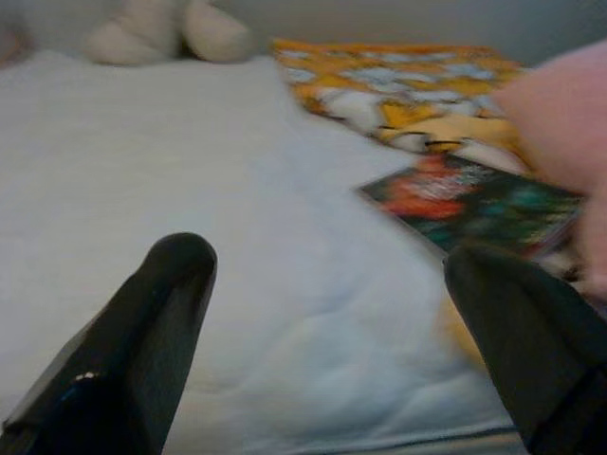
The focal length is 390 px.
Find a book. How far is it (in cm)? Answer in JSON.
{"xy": [453, 199], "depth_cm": 44.1}
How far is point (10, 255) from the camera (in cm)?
36.4
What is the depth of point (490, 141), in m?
0.568
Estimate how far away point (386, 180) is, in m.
0.496
